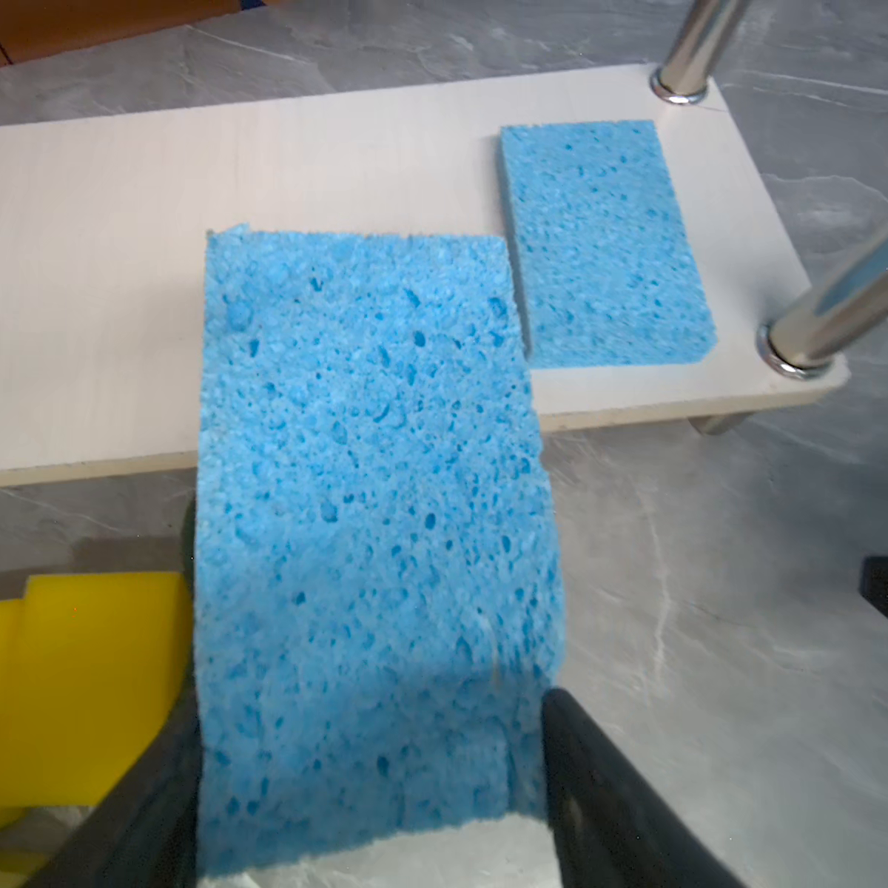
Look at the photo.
### Range to the blue sponge located at (380, 602)?
93 mm

### How much jaw opening does the blue sponge located at (380, 602) require?
69 mm

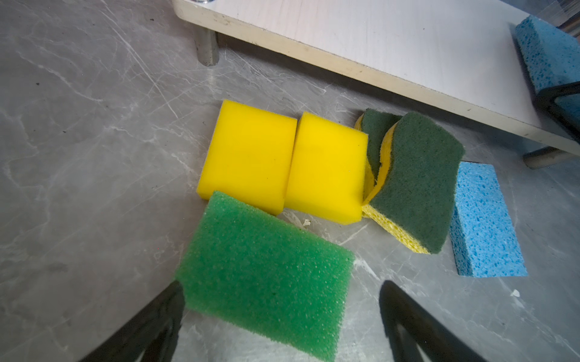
### Range to the metal post located at (204, 35)?
194 mm

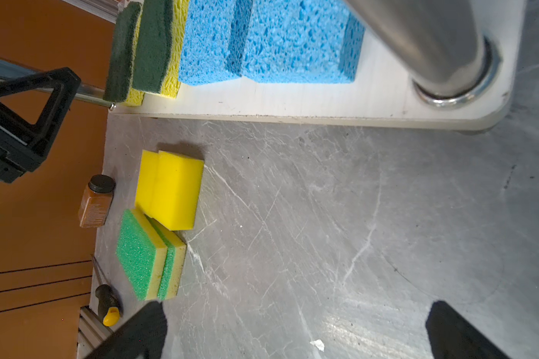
### Range to the green-topped sponge located at (175, 246)?
335 mm

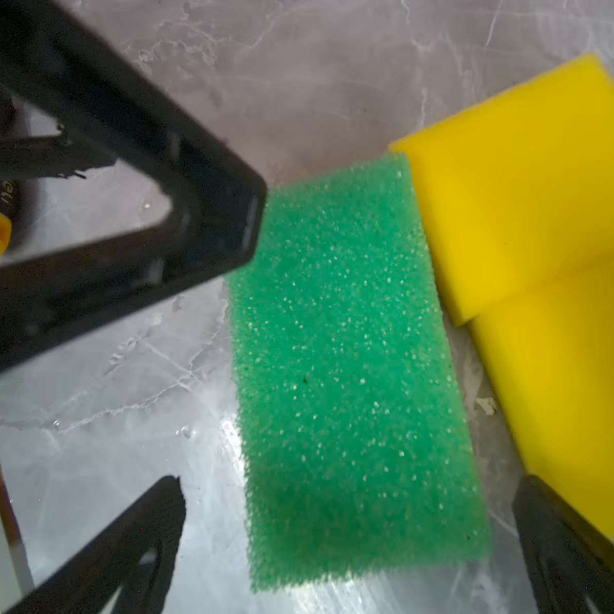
### Range to the green sponge located at (363, 489)?
97 mm

